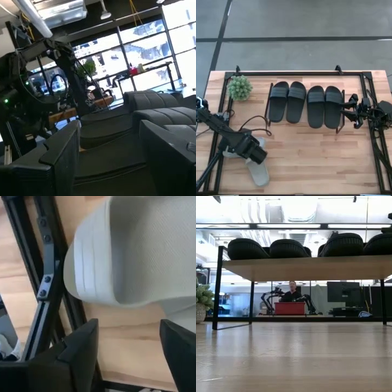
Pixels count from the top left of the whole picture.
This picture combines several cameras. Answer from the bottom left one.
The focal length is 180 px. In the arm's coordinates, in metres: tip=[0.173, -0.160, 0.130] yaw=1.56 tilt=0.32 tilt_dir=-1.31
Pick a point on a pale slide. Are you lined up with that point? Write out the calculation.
Pale slide: pixel (177, 250)
Spot straight below the gripper: (145, 288)
Offset right in the picture ≈ 0.023 m
Offset up in the picture ≈ 0.036 m
Picture right, in the arm's axes = (cos(yaw), sin(yaw)) = (cos(1.56), sin(1.56)) = (0.011, 1.000)
Picture up, in the arm's axes = (-sin(yaw), cos(yaw)) = (-1.000, 0.011)
Move = offset right * picture right + offset up * picture up = 0.023 * (0.011, 1.000) + 0.036 * (-1.000, 0.011) = (-0.036, 0.023) m
Goal = tip + move = (0.173, -0.160) + (-0.036, 0.023) = (0.137, -0.137) m
Length of the move = sqrt((-0.036)^2 + 0.023^2) = 0.043 m
Lined up (within 0.02 m)? 0.043 >= 0.02, so no
